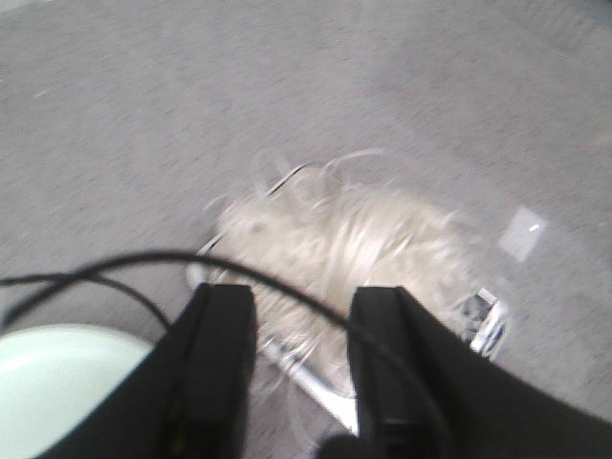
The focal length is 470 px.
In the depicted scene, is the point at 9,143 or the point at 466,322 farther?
the point at 9,143

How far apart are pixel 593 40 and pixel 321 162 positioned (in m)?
0.449

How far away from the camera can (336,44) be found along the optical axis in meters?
0.522

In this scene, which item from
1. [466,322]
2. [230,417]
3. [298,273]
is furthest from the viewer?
[466,322]

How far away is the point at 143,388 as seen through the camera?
0.074m

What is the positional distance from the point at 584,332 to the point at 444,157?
0.631 ft

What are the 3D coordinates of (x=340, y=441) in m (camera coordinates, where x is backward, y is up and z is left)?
(-0.082, -0.041, -0.006)

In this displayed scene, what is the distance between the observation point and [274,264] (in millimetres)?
322

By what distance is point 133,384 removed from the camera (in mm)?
75

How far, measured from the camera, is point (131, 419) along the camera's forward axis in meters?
0.068

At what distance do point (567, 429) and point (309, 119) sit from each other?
411mm

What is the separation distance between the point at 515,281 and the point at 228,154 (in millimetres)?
271

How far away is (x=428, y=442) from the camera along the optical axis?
0.074 m

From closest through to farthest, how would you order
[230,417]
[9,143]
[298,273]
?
[230,417] → [298,273] → [9,143]

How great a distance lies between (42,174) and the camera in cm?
37.3

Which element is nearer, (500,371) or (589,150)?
(500,371)

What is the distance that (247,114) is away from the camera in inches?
17.50

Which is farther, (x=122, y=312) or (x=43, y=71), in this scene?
(x=43, y=71)

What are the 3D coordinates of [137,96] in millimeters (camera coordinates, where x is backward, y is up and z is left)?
(-432, 103, 155)

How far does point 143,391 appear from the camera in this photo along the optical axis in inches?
2.88

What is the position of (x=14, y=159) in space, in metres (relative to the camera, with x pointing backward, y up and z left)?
(-0.375, 0.039, 0.232)

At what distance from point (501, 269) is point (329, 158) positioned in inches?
7.04

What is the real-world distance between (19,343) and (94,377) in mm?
49
